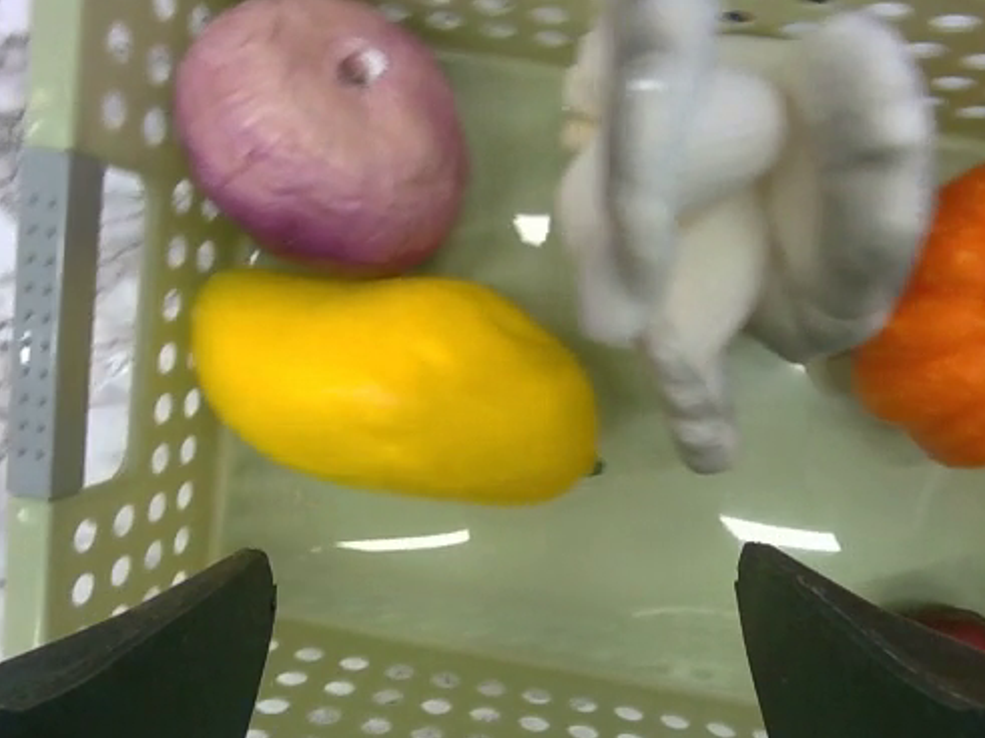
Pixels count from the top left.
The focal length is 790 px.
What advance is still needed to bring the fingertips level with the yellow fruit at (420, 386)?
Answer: approx. 0.064 m
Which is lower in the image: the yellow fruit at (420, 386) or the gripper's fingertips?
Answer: the gripper's fingertips
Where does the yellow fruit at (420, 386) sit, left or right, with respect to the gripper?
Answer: left
